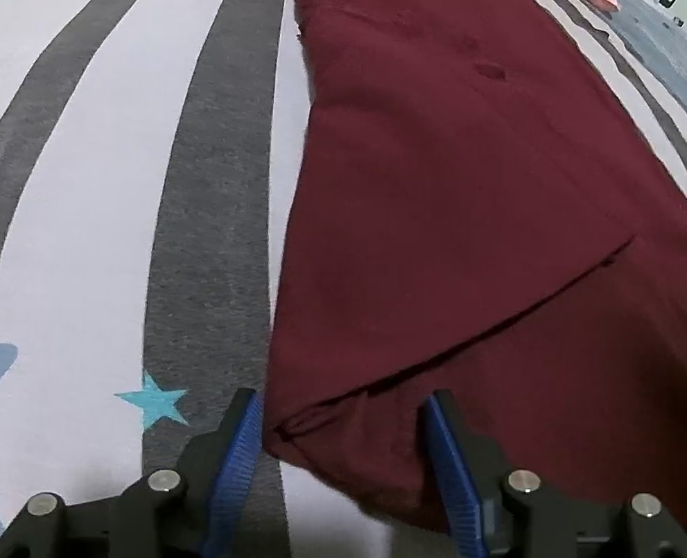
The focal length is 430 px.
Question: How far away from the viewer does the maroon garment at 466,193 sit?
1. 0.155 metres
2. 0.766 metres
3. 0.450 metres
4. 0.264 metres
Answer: 1. 0.155 metres

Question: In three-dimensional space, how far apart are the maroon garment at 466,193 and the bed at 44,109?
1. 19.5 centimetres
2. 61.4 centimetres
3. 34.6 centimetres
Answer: 1. 19.5 centimetres

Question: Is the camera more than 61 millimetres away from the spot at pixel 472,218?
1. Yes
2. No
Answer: 1. Yes

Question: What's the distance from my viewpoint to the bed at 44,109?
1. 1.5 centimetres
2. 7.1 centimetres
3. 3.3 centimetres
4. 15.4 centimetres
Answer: 4. 15.4 centimetres

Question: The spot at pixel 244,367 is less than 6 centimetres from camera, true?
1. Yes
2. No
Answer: 2. No

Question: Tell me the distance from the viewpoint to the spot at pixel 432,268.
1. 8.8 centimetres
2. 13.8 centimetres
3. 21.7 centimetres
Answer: 2. 13.8 centimetres

